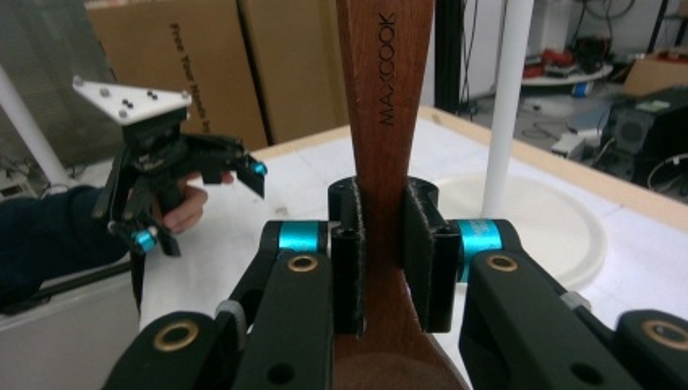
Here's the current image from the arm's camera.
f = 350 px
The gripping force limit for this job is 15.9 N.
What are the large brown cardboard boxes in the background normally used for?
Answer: They are used for packing, shipping or storing things.
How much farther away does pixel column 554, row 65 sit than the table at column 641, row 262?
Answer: Close to 2.07 m.
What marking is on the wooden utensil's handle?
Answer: The word MAXCOOK
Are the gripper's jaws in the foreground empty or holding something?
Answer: Holding something
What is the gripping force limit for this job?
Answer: 15.9 N
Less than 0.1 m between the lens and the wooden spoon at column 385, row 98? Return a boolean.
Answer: true
